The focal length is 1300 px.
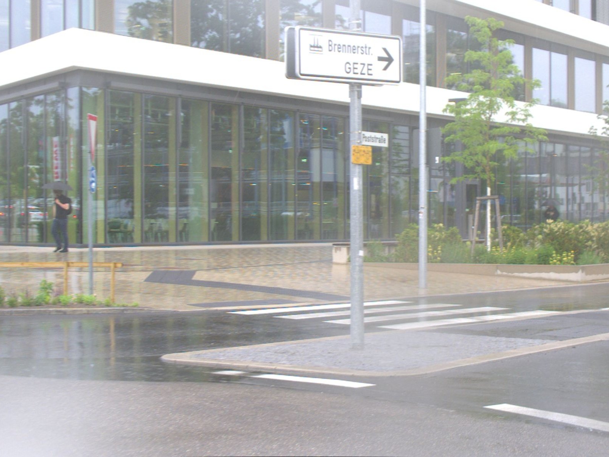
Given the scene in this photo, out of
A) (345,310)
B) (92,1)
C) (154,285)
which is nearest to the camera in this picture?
(345,310)

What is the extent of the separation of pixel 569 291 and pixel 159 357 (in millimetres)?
16093

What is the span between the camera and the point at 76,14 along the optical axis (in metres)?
38.1

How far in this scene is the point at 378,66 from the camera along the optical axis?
14.4 m

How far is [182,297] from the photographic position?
21765 mm

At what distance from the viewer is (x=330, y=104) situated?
4747cm

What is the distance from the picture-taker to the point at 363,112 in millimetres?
49067

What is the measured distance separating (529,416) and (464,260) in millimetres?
20941

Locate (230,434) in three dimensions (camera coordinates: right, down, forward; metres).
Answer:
(-0.51, 1.39, 8.87)

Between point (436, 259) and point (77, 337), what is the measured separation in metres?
7.88

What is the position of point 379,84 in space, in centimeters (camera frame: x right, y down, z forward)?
(82, -157, 1436)

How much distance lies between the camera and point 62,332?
20.5 meters

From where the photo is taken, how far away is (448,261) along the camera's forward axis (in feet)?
101

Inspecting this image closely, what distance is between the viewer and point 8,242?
143 feet

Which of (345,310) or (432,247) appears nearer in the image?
(345,310)

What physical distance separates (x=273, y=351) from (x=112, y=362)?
20.7 feet

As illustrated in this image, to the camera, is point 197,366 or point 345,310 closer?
point 197,366

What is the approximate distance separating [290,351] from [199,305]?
6370 millimetres

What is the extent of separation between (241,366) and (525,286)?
16760 millimetres

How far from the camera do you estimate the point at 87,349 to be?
20523 mm

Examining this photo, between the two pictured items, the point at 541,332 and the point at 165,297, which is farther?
the point at 165,297

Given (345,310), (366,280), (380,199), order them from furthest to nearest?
(380,199) → (366,280) → (345,310)

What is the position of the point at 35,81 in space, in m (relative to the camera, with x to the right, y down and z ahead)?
(-8.34, -4.52, 40.41)
